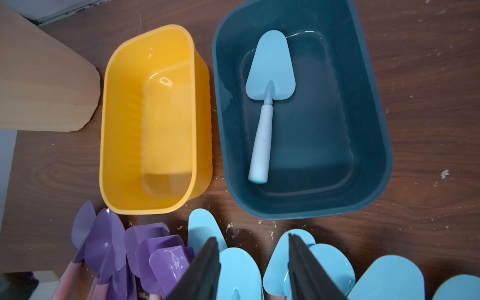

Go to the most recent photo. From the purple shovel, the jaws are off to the right as seen in the photo.
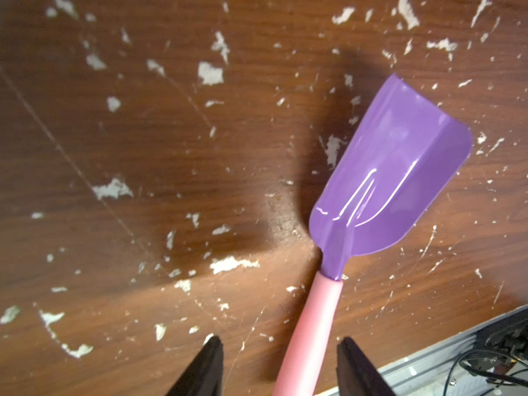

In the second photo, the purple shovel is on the right.
